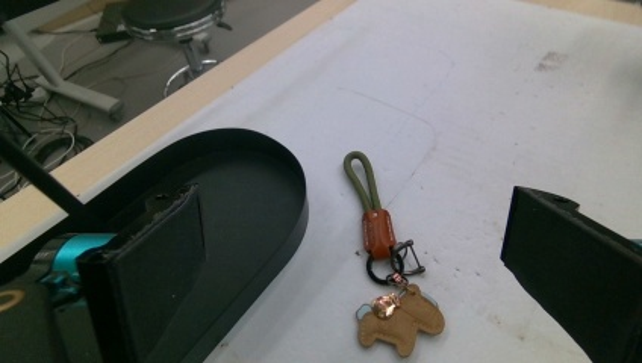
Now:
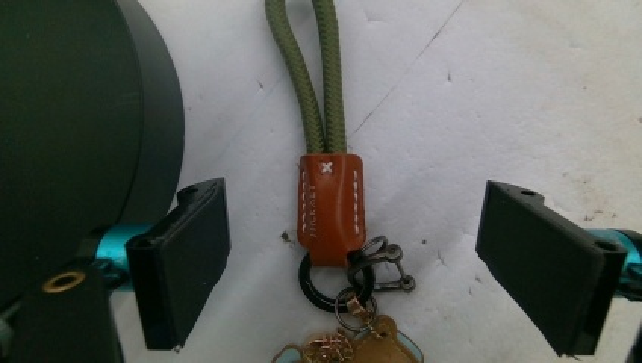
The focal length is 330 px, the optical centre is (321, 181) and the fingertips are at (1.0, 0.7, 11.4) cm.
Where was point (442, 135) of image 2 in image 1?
[424, 208]
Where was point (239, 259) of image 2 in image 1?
[335, 264]
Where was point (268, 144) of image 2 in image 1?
[346, 215]
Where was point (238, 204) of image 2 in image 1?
[333, 240]
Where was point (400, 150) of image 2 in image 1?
[406, 214]
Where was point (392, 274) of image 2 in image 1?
[413, 267]
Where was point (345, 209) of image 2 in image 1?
[385, 230]
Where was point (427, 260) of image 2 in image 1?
[429, 261]
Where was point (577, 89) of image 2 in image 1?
[478, 189]
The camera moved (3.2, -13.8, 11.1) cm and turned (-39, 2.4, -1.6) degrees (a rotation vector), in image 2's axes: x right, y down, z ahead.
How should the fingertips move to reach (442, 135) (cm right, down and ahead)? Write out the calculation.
Match in image 1: (424, 208)
Lens distortion: small
With the camera's turn undone = (424, 208) rotated by (39, -2.4, 1.6) degrees = (430, -39)
Parallax in y = -39 - 135 = -174 px
Pixels from centre = -39 - 181 = -220 px
Depth = (focal length × move down - pixels from centre × move ahead) / parallax = (330 × (-13.8) - (-220) × 11.1) / (-174) = (-4554 - (-2442)) / (-174) = -2112 / (-174) = 12.1 cm
Right of the camera = (x - centre x) × depth / focal length = (442 - 321) × 12.1 / 330 = 4.4 cm
Down from the camera = (y - centre y) × depth / focal length = (135 - 181) × 12.1 / 330 = -1.7 cm
From the fingertips = (right, down, depth) - fingertips = (4.4, -1.7, 12.1) - (1.0, 0.7, 11.4) = (3.4, -2.4, 0.7) cm
Would the fingertips close on that exact spot? no
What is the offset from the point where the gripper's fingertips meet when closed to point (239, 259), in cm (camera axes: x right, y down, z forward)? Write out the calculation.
Match in image 1: (335, 264)
Lens distortion: small
With the camera's turn undone = (335, 264) rotated by (39, -2.4, 1.6) degrees = (322, 28)
Parallax in y = 28 - 259 = -231 px
Pixels from centre = 28 - 181 = -153 px
Depth = (focal length × move down - pixels from centre × move ahead) / parallax = (330 × (-13.8) - (-153) × 11.1) / (-231) = (-4554 - (-1698.3)) / (-231) = -2855.7 / (-231) = 12.4 cm
Right of the camera = (x - centre x) × depth / focal length = (239 - 321) × 12.4 / 330 = -3.1 cm
Down from the camera = (y - centre y) × depth / focal length = (259 - 181) × 12.4 / 330 = 2.9 cm
From the fingertips = (right, down, depth) - fingertips = (-3.1, 2.9, 12.4) - (1.0, 0.7, 11.4) = (-4.1, 2.2, 1.0) cm
Would the fingertips close on that exact spot? no
